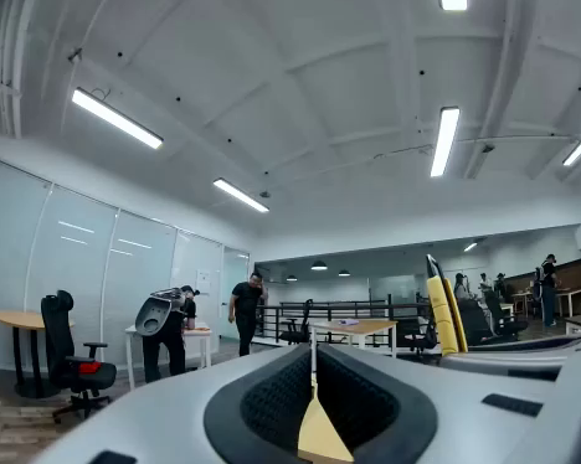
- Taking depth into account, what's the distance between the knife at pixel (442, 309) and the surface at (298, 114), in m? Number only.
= 3.06
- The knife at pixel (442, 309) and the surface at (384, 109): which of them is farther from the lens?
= surface at (384, 109)
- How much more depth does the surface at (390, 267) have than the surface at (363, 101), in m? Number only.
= 2.47
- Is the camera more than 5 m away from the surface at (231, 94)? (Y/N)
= N
